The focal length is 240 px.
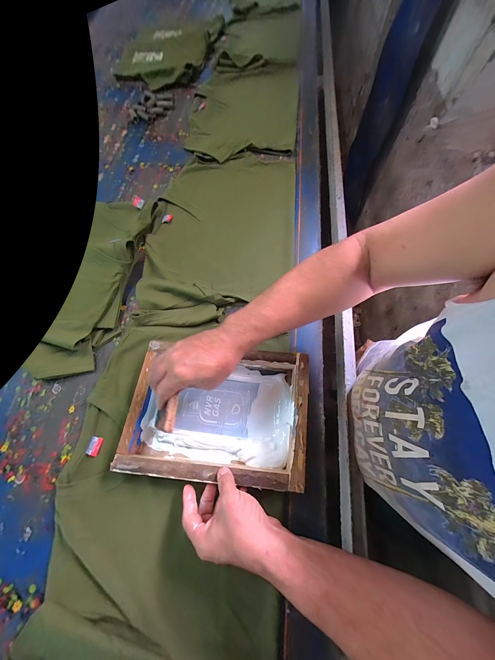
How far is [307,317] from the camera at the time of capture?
34.9 centimetres

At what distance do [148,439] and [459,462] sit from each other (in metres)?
0.439

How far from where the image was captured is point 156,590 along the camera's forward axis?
341 millimetres

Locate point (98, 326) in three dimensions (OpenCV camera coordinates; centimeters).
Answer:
(-31.5, -0.8, 49.8)

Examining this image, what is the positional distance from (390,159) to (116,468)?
63.33 inches

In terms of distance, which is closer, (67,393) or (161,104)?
(67,393)

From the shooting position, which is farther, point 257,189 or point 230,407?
point 257,189

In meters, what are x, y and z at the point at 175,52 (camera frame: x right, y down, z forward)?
(-0.286, -1.103, 0.936)

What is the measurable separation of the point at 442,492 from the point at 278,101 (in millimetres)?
1296

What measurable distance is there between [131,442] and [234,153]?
80.6cm

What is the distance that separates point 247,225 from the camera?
653mm

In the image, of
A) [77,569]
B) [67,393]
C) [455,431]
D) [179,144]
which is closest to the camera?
[455,431]

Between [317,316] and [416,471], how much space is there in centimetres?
21.8

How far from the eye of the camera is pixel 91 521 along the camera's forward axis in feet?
1.231

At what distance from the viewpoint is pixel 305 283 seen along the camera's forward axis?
13.22 inches

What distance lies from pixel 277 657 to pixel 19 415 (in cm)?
57.0

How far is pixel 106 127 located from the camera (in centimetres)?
80.9

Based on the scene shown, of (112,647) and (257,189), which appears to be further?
(257,189)

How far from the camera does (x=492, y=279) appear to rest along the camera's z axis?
0.216 metres

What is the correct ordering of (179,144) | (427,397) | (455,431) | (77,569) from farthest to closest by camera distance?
(179,144), (77,569), (427,397), (455,431)

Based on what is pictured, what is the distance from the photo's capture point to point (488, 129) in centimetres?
60.5

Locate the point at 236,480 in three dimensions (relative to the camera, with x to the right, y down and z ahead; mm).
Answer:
(-17, 235, 368)

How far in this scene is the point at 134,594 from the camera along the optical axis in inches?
13.41
